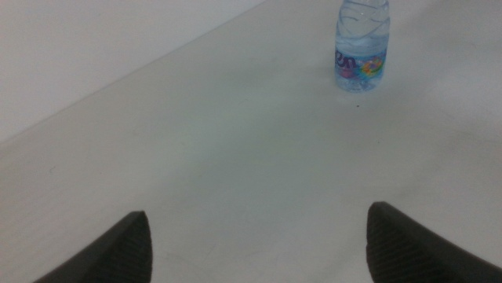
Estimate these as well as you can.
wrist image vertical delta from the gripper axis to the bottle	Up by 5.1 centimeters
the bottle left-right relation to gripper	Right
